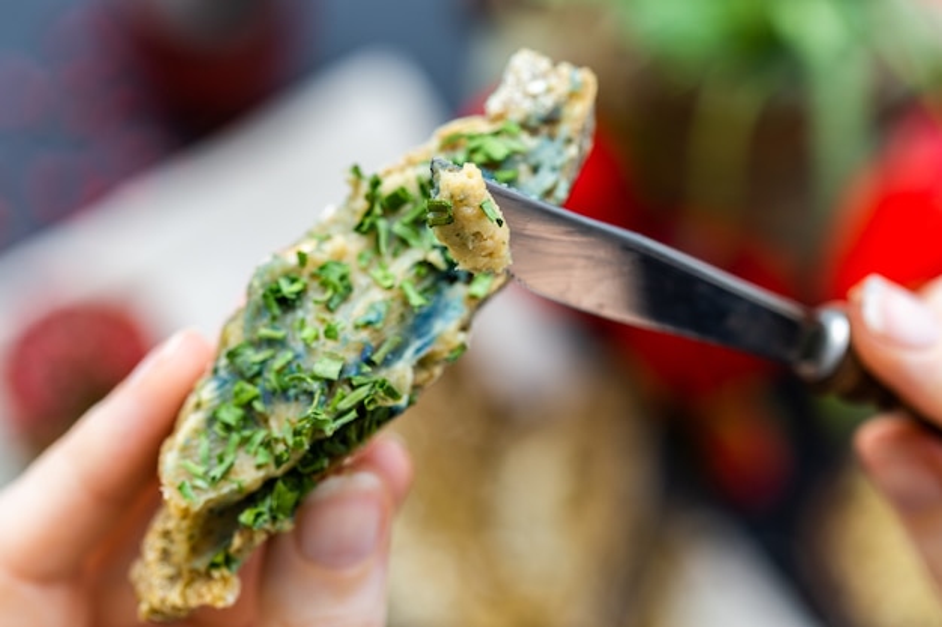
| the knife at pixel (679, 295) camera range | 9.0 inches |
